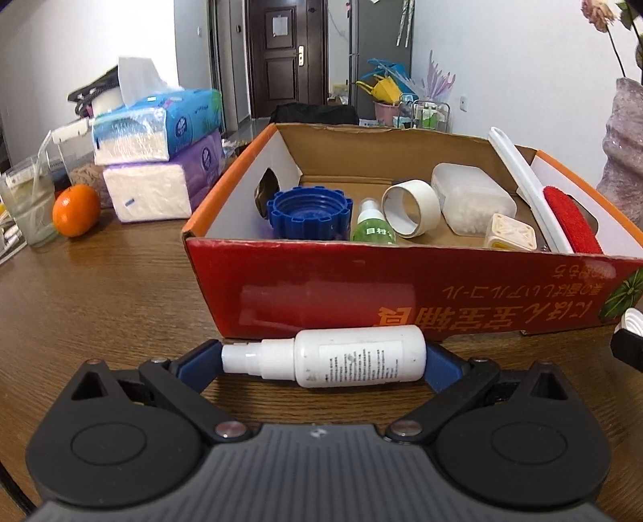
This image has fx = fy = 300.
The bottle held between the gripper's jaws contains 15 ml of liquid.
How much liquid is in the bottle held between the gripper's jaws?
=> 15 ml
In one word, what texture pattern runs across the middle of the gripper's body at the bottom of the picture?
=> Ridged
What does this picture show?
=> A black gripper holds a small white bottle above a wooden table, in front of an open red cardboard box of assorted items, with tissue packs and an orange fruit to the left.
Work out how far the red cardboard box at (402, 297) is from the brush at (571, 217). In inches, please. Digits only.
=> 7.7
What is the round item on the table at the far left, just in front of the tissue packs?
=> It is an orange fruit.
